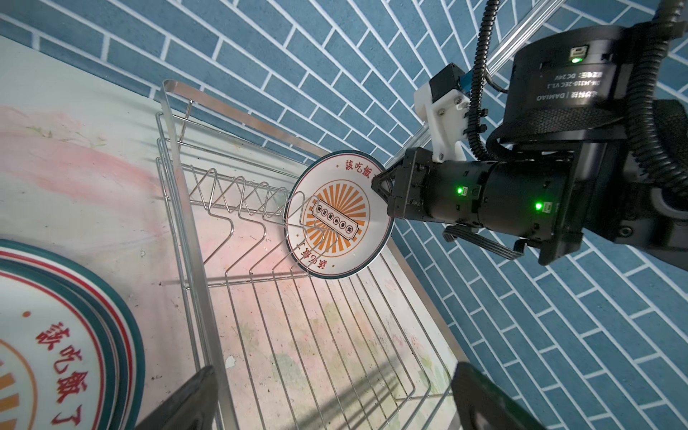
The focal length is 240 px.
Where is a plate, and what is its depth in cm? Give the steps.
Location: (338, 220)
Edge pixels: (326, 155), (347, 275)
Size in pixels = √((347 - 326)² + (275 - 155)²) = 122 px
True size ≈ 16.7 cm
Distance = focal length · true size / size in pixels = 240 · 16.7 / 122 = 32.9 cm
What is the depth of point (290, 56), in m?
0.45
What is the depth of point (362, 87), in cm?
55.7
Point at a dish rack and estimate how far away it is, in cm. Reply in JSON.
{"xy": [330, 357], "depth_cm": 32.2}
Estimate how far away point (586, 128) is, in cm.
13.4
